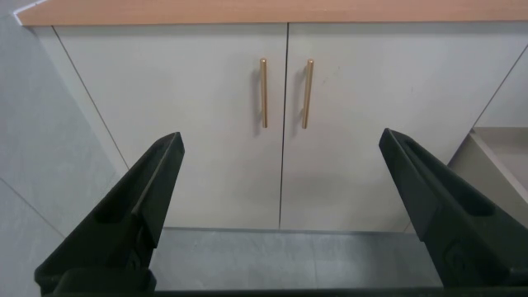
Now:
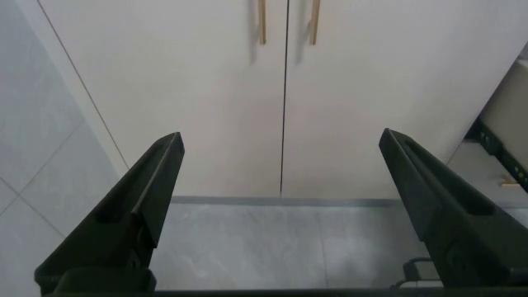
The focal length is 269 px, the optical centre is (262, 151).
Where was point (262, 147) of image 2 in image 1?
[264, 192]
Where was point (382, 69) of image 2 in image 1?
[361, 140]
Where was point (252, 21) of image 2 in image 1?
[256, 109]
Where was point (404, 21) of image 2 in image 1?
[377, 110]
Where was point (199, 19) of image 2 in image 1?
[214, 106]
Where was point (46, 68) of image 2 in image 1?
[88, 138]
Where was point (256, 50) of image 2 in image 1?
[259, 128]
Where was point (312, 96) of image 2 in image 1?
[305, 157]
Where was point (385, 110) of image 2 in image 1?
[366, 168]
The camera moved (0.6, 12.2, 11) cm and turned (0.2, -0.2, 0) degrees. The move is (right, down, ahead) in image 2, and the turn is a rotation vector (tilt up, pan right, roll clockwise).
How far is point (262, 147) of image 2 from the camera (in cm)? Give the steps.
Match in image 1: (264, 192)
Lens distortion: small
Corrected for the turn = (264, 192) rotated by (-0.2, 0.2, 0) degrees = (265, 193)
Disparity in y = 193 - 147 = 46 px
Pixels from centre = 193 - 151 = 42 px
Depth = (focal length · move down - pixels from centre · move ahead) / disparity = (269 · 12.2 - 42 · 11) / 46 = (3281.8 - 462) / 46 = 2819.8 / 46 = 61.3 cm
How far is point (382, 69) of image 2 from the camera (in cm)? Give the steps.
Match in image 1: (361, 140)
Lens distortion: small
Corrected for the turn = (361, 140) rotated by (-0.2, 0.2, 0) degrees = (362, 141)
Disparity in y = 141 - 69 = 72 px
Pixels from centre = 141 - 151 = -10 px
Depth = (focal length · move down - pixels from centre · move ahead) / disparity = (269 · 12.2 - (-10) · 11) / 72 = (3281.8 - (-110)) / 72 = 3391.8 / 72 = 47.1 cm
